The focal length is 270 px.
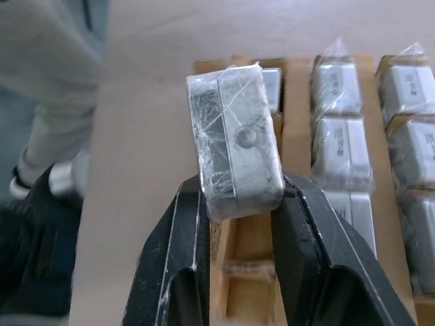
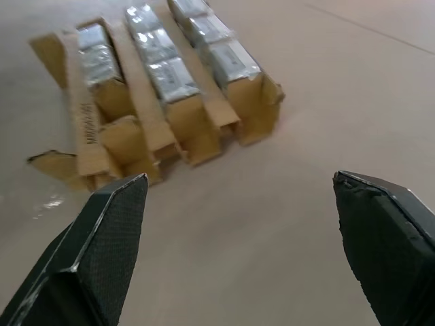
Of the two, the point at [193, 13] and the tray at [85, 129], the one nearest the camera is the tray at [85, 129].
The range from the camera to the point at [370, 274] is 75 mm.
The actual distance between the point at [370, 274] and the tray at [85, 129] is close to 182 mm.
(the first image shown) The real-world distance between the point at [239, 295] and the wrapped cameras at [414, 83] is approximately 152 mm.
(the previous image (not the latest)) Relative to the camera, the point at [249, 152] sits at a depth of 78 mm.
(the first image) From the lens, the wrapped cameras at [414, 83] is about 154 mm away.
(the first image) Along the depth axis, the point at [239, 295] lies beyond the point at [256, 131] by 46 mm.
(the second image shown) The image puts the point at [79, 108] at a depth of 199 mm.
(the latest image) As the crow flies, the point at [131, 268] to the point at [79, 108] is 156 mm.
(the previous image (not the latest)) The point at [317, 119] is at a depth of 156 mm.
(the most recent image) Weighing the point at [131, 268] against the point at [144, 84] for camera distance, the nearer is the point at [131, 268].
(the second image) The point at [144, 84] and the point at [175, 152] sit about 66 mm from each other.
